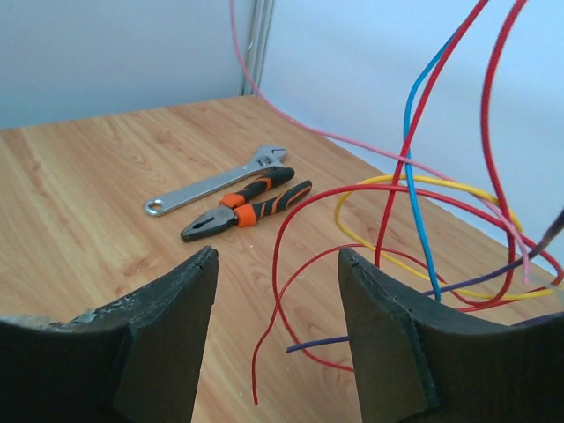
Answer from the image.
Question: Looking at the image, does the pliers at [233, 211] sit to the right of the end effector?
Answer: No.

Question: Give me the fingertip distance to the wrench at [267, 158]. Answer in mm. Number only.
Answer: 381

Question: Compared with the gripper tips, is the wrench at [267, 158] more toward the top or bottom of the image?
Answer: Top.

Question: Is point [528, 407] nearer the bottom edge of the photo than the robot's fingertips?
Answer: Yes.

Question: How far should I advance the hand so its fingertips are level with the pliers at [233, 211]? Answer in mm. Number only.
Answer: 174

